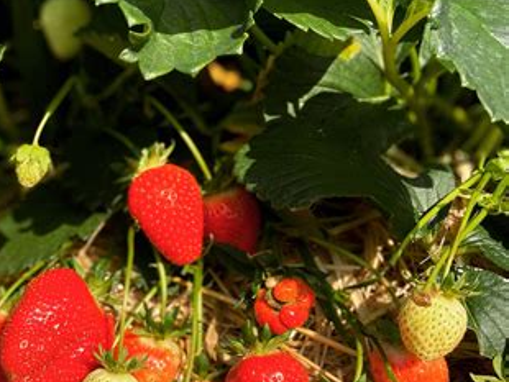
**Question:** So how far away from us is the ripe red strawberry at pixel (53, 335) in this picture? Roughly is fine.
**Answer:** The depth is 57 centimetres.

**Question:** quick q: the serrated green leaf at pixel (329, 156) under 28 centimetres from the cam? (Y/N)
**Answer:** N.

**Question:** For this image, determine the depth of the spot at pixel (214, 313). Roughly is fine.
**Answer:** Looks like 62 centimetres.

